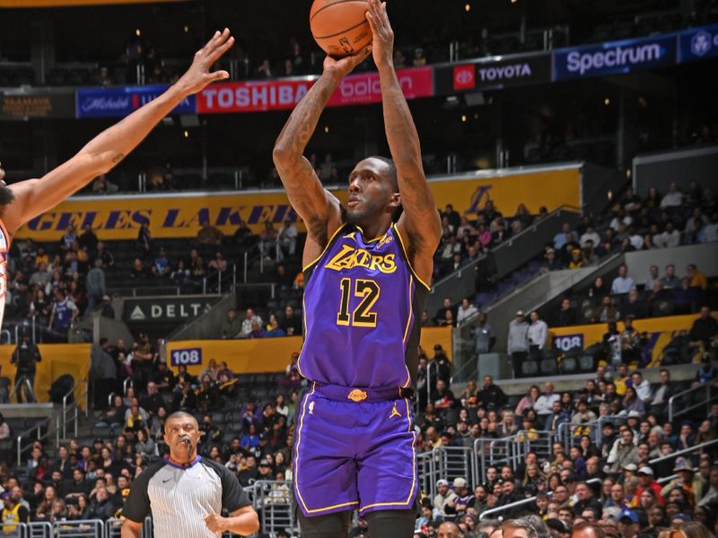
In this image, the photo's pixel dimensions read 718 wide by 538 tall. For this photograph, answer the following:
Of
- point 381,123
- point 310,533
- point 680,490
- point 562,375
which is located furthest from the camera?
point 381,123

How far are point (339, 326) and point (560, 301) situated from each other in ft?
68.7

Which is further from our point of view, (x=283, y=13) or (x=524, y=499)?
(x=283, y=13)

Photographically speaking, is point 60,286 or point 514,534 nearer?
point 514,534

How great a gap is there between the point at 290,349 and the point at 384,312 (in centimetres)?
2136

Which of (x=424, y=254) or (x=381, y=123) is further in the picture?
(x=381, y=123)

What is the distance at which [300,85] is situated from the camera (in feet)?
109

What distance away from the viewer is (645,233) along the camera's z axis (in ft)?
86.8

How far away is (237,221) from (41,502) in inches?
559

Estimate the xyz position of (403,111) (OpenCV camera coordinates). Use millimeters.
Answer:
(209, -742, 5918)

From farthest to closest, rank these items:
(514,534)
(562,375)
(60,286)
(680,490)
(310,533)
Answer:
(60,286) > (562,375) > (680,490) > (514,534) > (310,533)

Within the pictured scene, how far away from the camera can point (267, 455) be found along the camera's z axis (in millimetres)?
21000

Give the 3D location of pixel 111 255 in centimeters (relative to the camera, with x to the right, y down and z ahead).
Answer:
(-643, -36, 3269)

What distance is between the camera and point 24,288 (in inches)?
1173

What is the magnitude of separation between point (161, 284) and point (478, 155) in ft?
33.6

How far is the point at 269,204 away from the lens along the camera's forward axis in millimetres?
34000

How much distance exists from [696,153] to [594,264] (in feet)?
18.8

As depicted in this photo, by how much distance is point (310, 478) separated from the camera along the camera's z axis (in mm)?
5723

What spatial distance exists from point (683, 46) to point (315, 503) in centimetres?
2532

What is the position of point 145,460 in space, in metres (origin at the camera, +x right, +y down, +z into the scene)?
(-3.61, 3.24, 21.28)

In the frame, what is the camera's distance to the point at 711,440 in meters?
16.5

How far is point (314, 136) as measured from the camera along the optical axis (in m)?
37.5

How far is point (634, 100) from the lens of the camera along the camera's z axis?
3334 centimetres
